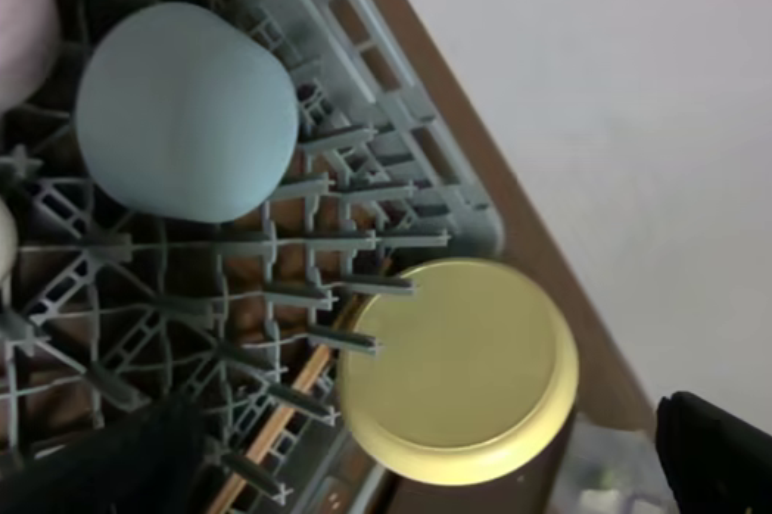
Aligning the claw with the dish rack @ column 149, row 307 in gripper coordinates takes 175 mm left and 93 mm down.
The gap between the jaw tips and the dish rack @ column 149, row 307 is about 269 mm.
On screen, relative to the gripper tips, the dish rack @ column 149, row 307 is higher.
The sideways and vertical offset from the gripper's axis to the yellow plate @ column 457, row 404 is 22 mm right and 165 mm down.
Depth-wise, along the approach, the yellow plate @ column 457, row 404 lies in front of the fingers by 175 mm.
